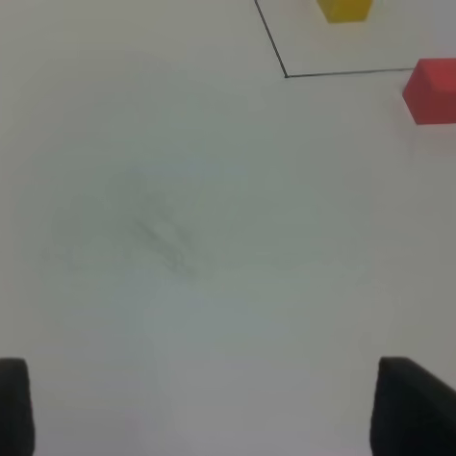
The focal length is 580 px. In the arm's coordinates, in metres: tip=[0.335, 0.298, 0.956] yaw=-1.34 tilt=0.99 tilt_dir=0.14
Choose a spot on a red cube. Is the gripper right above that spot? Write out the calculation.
Red cube: at (441, 90)
Spot straight below the gripper: below the image
Error right in the image ≈ 0.207 m
Error up in the image ≈ 0.282 m
Image right, in the arm's axes = (cos(yaw), sin(yaw)) = (cos(-1.34), sin(-1.34)) = (0.229, -0.973)
Image up, in the arm's axes = (-sin(yaw), cos(yaw)) = (0.973, 0.229)
Move = error right × image right + error up × image up = 0.207 × (0.229, -0.973) + 0.282 × (0.973, 0.229) = (0.322, -0.137) m
Goal = tip + move = (0.335, 0.298) + (0.322, -0.137) = (0.657, 0.161) m
Length of the move = √(0.322² + (-0.137)²) = 0.350 m
Lined up (within 0.02 m)? 0.350 ≥ 0.02, so no
